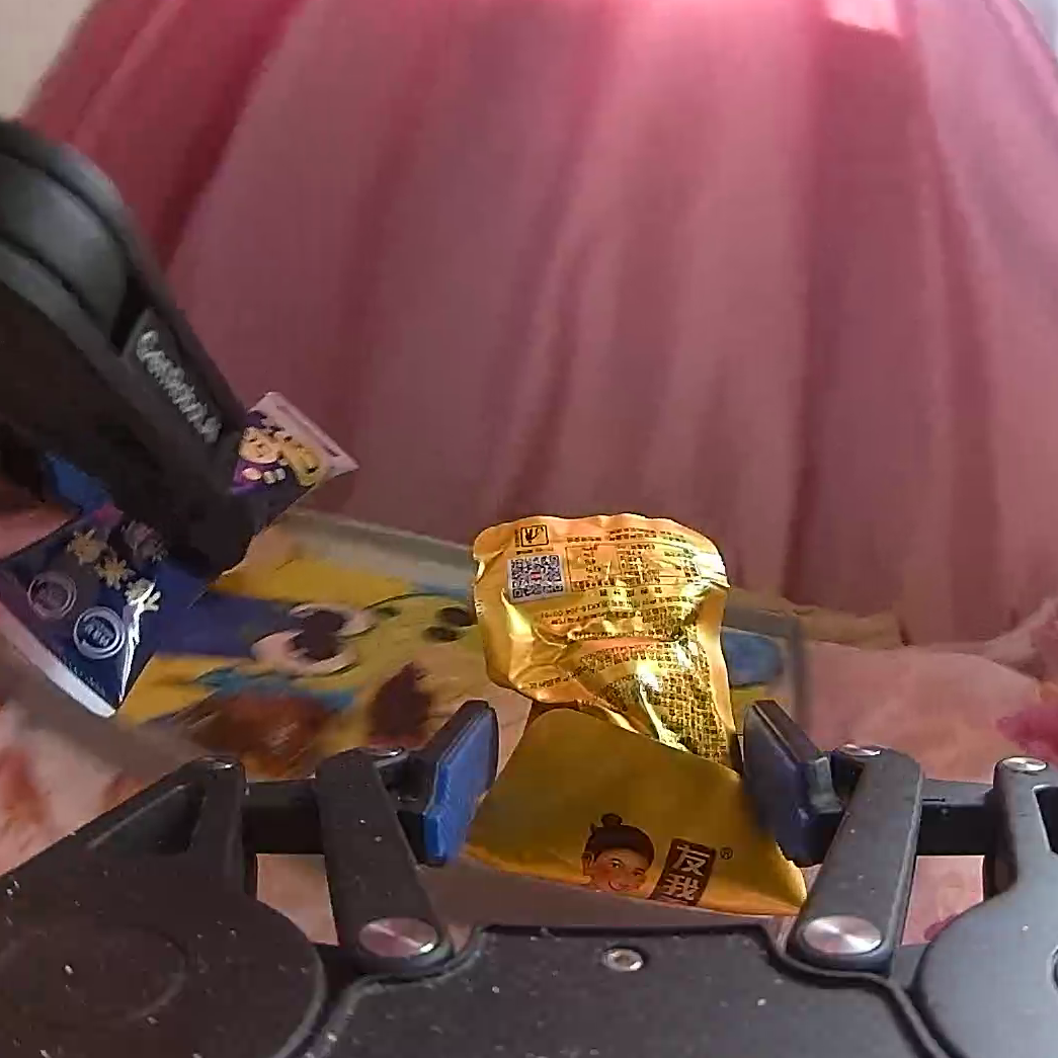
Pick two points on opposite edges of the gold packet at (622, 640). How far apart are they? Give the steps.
Real span: about 4.7 cm
Opposite edges: (485, 646), (719, 637)
Span in the image = sqrt((719 - 485)^2 + (646 - 637)^2) = 234 px
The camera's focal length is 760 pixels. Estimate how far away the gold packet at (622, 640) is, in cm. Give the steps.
Distance from the camera = focal length * real span / span in the image = 760 * 4.7 / 234 = 15.3 cm
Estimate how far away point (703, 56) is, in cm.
49.5
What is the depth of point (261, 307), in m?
0.536
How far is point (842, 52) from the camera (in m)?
0.514
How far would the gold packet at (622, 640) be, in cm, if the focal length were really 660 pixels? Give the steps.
Distance from the camera = focal length * real span / span in the image = 660 * 4.7 / 234 = 13.3 cm
